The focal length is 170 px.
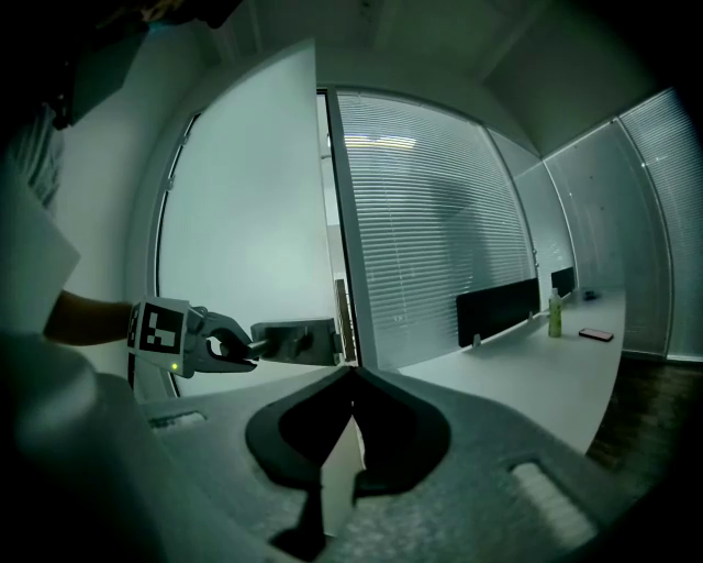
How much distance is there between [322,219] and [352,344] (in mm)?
486

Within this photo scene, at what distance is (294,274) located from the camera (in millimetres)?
581

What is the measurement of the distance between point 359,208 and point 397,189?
0.204 m

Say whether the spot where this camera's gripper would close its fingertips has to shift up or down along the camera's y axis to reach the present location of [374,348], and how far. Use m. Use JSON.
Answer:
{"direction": "down", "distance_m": 0.194}

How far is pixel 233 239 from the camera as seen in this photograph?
552 mm

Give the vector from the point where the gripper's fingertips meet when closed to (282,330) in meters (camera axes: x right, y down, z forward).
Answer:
(-0.100, 0.022, 0.129)

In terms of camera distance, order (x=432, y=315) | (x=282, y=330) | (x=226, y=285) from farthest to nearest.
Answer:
1. (x=432, y=315)
2. (x=226, y=285)
3. (x=282, y=330)

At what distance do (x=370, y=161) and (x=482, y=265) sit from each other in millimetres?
735

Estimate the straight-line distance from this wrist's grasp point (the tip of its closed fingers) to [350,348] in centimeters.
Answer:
51.8

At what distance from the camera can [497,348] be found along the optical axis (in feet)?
1.759

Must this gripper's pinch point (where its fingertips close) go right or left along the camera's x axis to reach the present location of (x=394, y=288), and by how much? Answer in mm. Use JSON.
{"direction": "right", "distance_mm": 171}

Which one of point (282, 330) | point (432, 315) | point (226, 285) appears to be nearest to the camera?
point (282, 330)

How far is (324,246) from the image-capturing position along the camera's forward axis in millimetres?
600

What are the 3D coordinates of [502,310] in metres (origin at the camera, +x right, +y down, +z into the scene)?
(0.731, 0.144, 0.636)

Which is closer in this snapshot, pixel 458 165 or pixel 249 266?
pixel 249 266

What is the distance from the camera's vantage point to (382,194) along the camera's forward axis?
646 millimetres

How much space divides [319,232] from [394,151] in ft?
1.859

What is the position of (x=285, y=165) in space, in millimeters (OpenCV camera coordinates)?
(-290, -497, 595)

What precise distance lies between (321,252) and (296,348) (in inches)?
16.85

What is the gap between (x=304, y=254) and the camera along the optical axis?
1.936 ft

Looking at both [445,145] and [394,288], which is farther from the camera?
[445,145]

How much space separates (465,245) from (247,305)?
3.183 ft

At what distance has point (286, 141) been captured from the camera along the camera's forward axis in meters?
0.602

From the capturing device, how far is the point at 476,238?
0.704 metres

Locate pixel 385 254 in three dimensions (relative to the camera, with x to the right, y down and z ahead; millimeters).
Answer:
(126, -104, 632)

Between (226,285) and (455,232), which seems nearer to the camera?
(226,285)

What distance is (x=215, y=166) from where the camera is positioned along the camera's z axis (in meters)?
0.548
